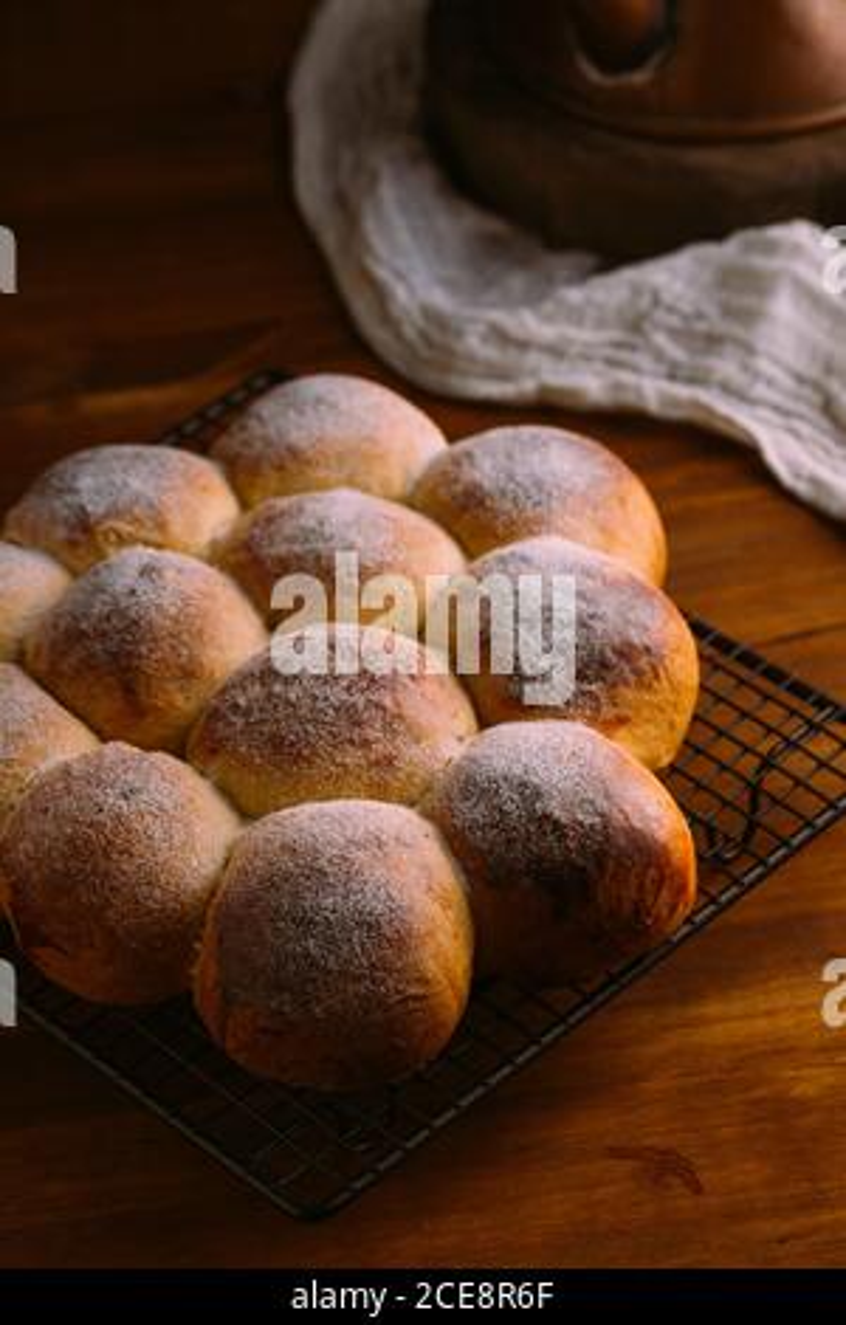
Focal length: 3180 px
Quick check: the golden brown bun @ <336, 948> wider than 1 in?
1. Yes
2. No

1

